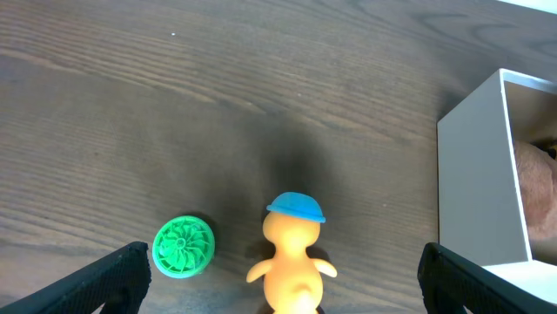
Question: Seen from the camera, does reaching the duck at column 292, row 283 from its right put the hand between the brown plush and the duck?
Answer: Yes

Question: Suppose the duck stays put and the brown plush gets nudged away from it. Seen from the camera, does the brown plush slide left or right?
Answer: Right

